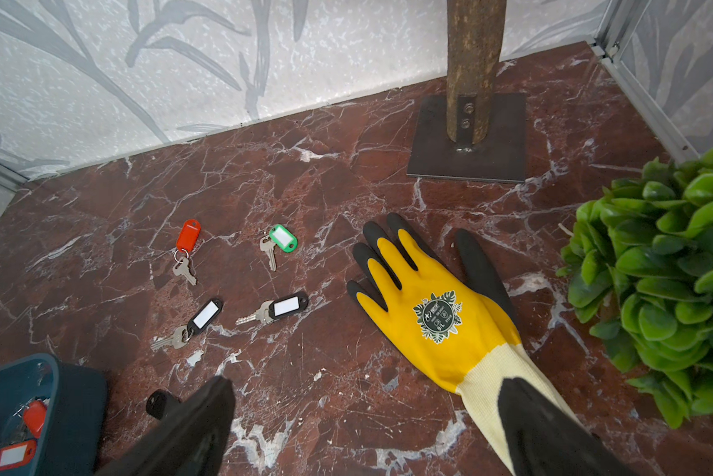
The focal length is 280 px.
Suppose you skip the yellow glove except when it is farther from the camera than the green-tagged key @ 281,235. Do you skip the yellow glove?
yes
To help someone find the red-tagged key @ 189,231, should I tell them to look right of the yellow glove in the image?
no
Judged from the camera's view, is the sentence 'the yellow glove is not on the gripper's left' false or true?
true
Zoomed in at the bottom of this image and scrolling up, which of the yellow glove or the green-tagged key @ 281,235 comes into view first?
the yellow glove
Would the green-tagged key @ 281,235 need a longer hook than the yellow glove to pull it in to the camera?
yes
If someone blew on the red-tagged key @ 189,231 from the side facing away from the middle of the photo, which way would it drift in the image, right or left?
right
